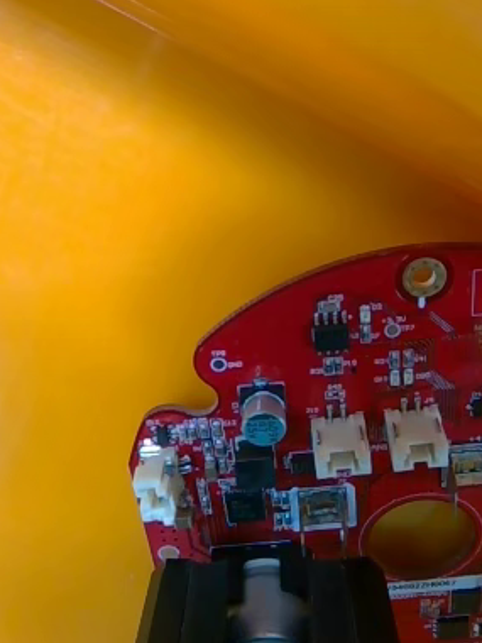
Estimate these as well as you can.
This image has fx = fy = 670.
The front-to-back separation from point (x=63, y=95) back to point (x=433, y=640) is 3.4 cm.
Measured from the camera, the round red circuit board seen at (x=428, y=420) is 9.7 cm away.
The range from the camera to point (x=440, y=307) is 9.0 cm.
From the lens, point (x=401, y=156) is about 9.4 cm away.
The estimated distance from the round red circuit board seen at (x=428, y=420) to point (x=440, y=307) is 1.8 cm.
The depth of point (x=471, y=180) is 9.2 cm.
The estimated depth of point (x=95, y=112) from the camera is 9.3 cm.
